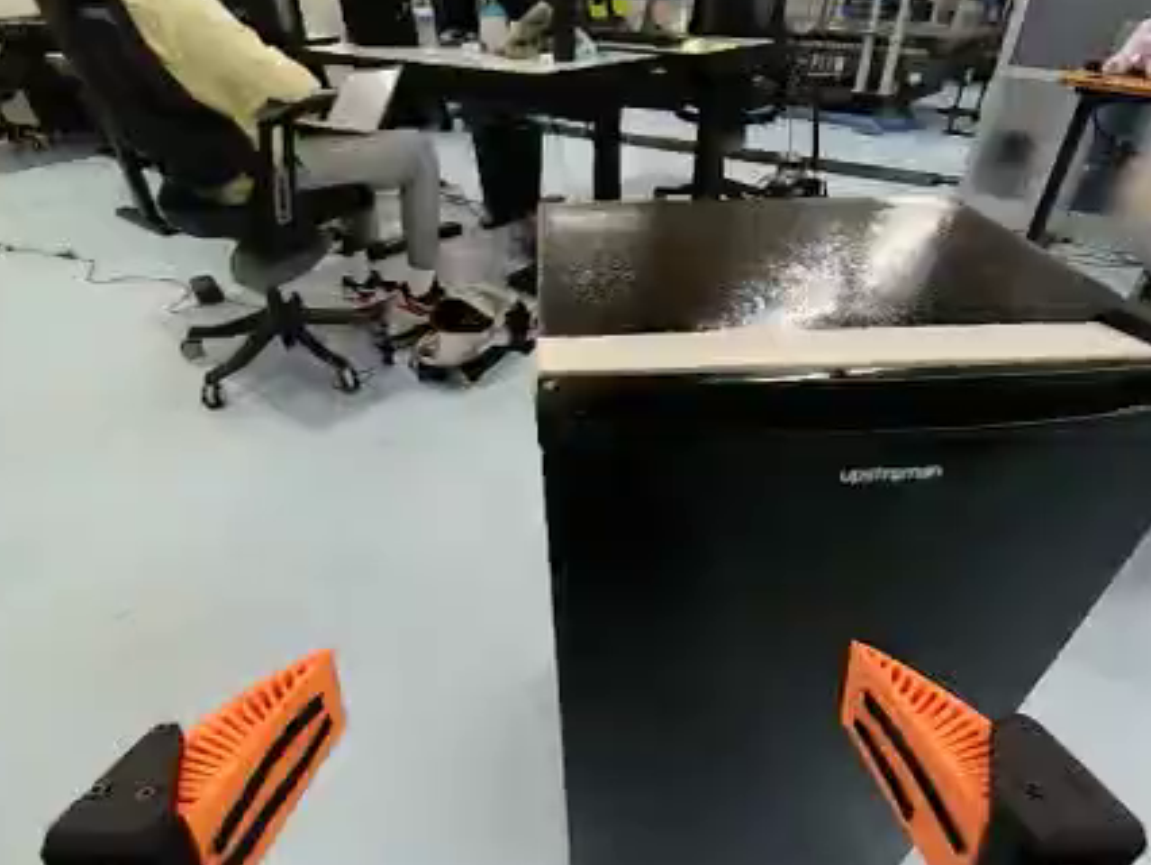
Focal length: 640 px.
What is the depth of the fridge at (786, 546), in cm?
49.1
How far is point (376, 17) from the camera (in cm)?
203.5
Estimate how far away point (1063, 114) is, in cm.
286.6
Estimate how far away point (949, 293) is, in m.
0.496
